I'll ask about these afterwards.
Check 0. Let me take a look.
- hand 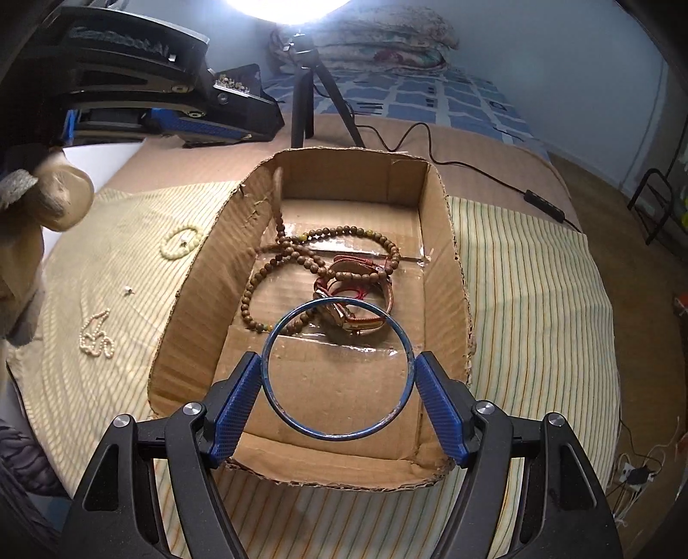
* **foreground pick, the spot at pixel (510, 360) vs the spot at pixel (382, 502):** The spot at pixel (382, 502)
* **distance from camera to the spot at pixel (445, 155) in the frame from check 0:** 347 mm
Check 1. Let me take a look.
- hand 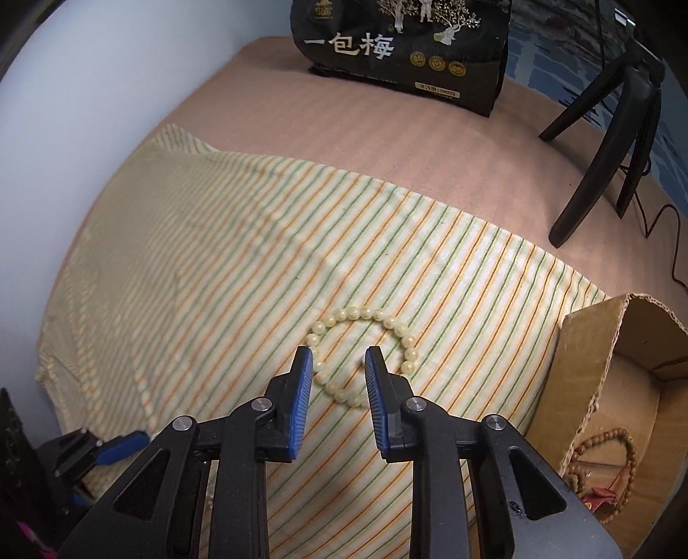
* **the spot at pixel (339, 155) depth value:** 195 mm
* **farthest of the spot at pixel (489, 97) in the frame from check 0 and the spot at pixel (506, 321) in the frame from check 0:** The spot at pixel (489, 97) in the frame from check 0
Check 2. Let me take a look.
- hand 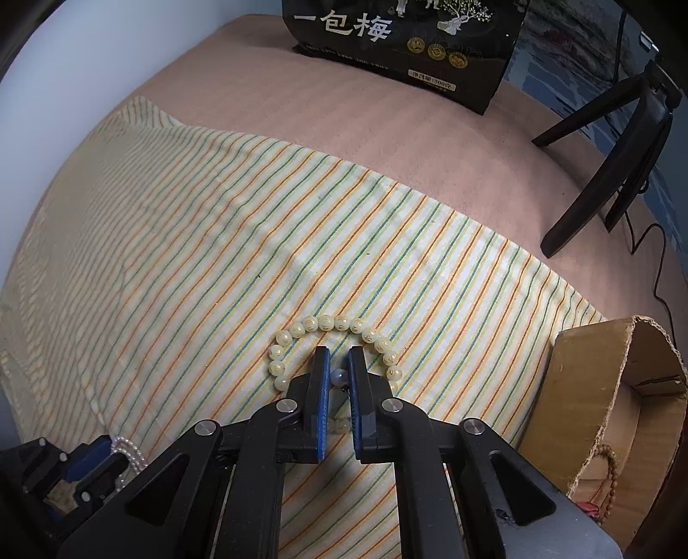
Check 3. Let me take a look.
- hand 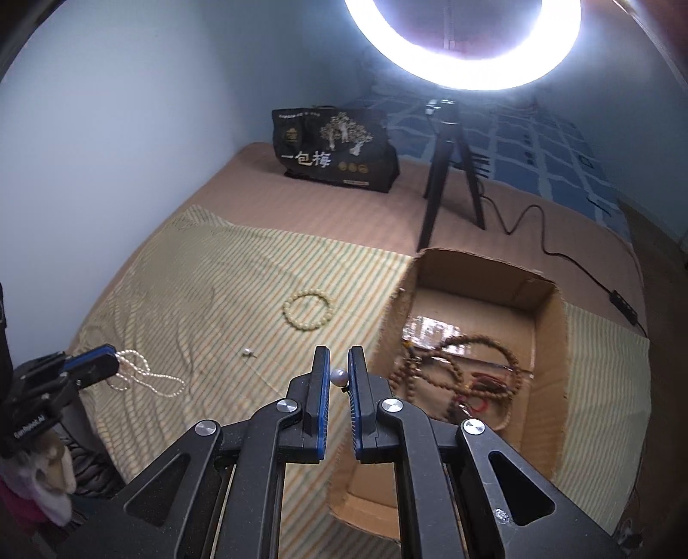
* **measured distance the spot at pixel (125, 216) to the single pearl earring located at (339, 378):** 596 mm
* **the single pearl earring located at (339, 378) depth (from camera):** 109 mm
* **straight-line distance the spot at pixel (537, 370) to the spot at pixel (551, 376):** 29 mm
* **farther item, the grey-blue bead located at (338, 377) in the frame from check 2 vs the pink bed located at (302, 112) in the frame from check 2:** The pink bed
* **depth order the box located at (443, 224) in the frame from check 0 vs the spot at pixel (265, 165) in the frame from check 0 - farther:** The spot at pixel (265, 165) in the frame from check 0
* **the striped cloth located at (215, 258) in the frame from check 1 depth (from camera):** 182 mm
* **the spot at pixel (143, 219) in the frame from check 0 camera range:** 311 mm
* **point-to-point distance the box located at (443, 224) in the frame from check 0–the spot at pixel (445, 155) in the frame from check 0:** 238 mm
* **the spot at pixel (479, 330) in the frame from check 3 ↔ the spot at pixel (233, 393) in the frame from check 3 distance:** 278 mm
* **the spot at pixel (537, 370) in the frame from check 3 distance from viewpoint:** 206 mm
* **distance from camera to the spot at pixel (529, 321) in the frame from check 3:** 245 mm
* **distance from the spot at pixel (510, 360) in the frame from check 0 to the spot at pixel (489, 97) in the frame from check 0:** 968 mm
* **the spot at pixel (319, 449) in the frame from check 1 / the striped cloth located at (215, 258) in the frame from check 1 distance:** 149 mm
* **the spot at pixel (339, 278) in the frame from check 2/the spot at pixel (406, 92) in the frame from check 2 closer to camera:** The spot at pixel (339, 278) in the frame from check 2
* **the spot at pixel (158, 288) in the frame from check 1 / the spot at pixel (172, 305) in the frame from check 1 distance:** 26 mm
